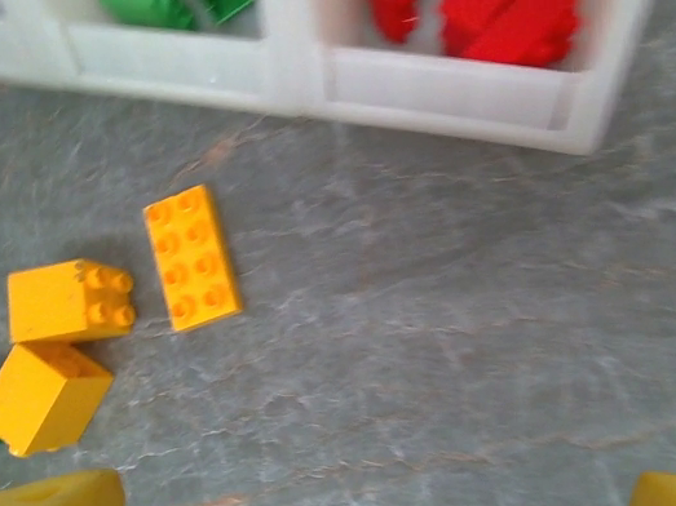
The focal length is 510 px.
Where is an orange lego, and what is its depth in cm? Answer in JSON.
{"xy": [182, 226], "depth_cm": 23.8}
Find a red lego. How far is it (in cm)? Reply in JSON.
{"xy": [394, 22], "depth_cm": 22.1}
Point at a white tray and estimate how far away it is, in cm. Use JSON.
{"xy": [297, 57], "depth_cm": 19.4}
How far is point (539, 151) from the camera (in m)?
0.223
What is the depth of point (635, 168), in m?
0.215
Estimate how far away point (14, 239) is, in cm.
26.6
